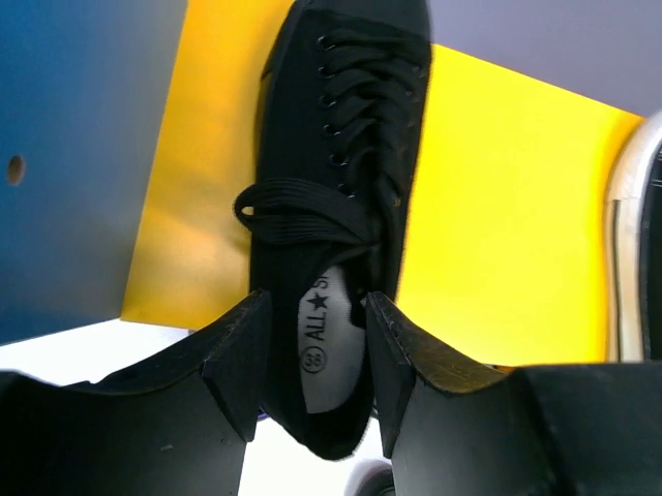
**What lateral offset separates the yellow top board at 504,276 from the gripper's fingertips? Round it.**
5 in right

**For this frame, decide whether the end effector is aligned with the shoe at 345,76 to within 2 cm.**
no

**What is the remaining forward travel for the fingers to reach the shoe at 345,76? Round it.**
about 4 in

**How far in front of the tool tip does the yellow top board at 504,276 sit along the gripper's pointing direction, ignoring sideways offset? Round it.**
about 3 in

